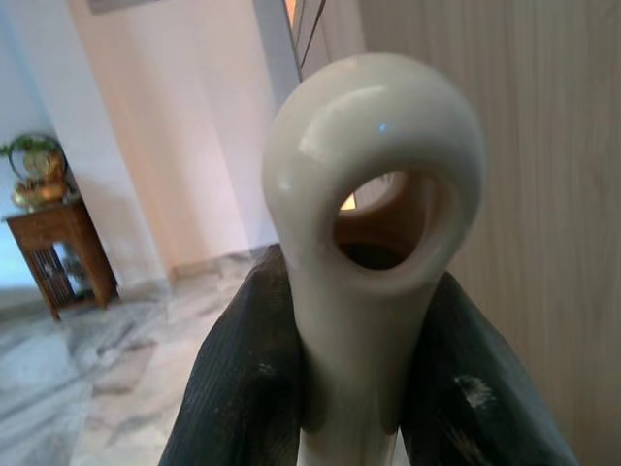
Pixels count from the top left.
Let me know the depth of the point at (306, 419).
7.2 centimeters
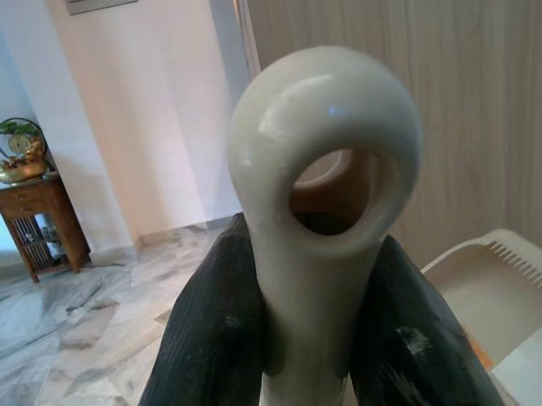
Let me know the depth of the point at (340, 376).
7.6 centimeters
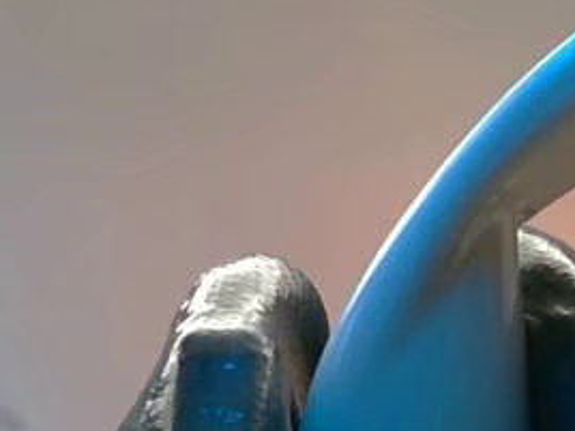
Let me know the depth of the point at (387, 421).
6.3 centimeters
